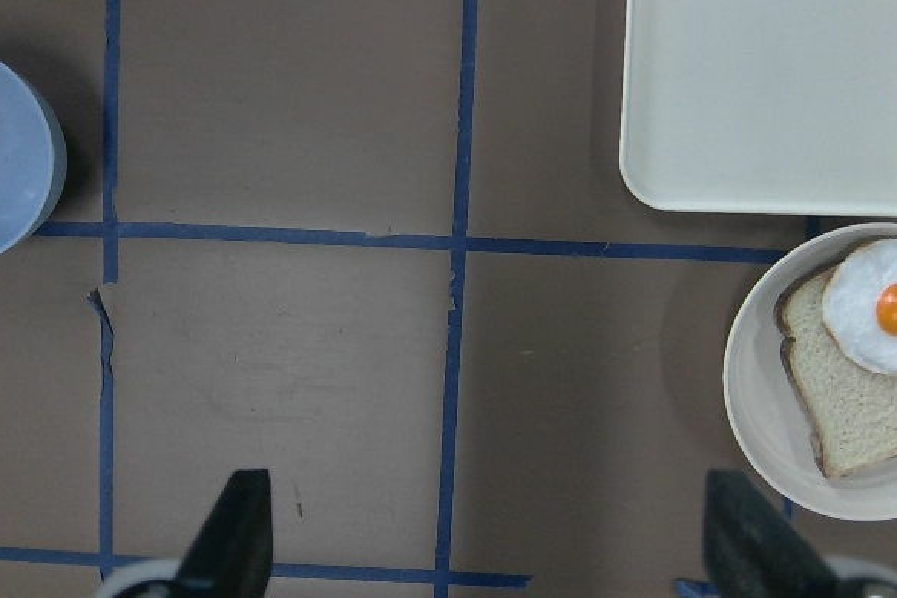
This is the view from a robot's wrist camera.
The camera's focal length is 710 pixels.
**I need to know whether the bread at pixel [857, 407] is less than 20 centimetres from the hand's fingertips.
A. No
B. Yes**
A. No

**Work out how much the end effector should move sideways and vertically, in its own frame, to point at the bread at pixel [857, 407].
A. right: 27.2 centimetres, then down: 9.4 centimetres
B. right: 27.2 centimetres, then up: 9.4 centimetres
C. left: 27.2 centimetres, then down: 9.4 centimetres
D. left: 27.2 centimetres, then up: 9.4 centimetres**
A. right: 27.2 centimetres, then down: 9.4 centimetres

